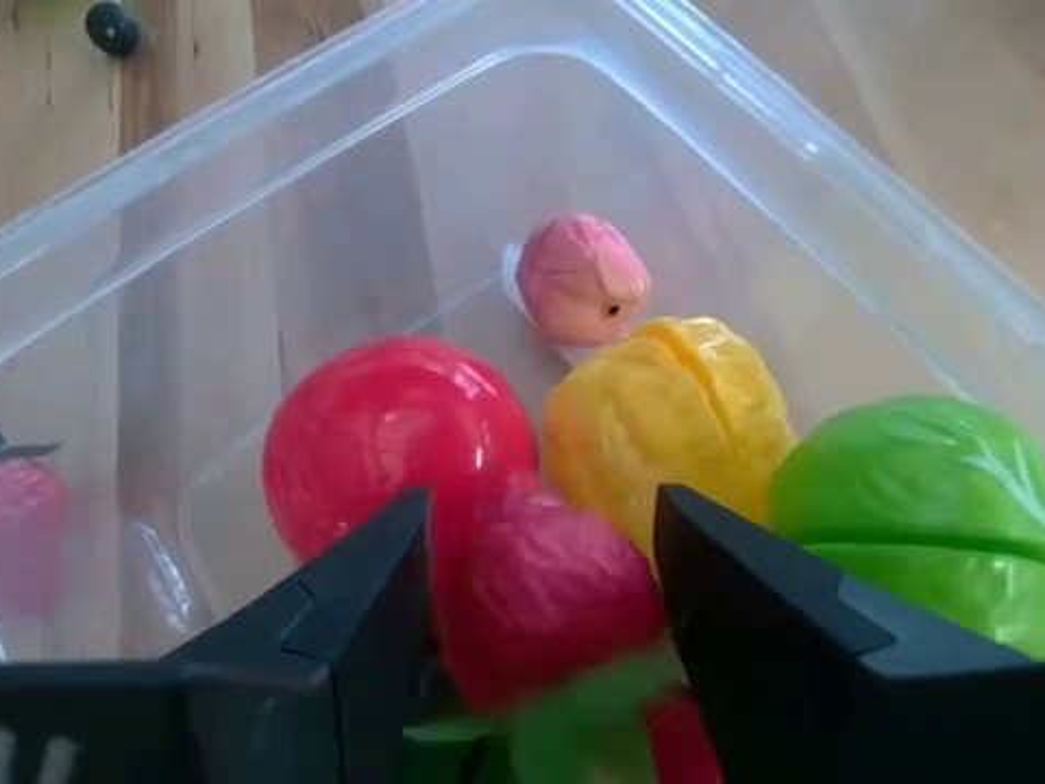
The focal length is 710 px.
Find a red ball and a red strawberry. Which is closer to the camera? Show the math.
Red ball: pixel (386, 445), depth ~ 12.2 cm
Red strawberry: pixel (551, 599), depth ~ 9.5 cm
Comparison: 9.5 < 12.2
Closer: red strawberry
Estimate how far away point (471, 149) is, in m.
0.208
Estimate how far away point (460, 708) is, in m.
0.100
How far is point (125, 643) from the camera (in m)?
0.162
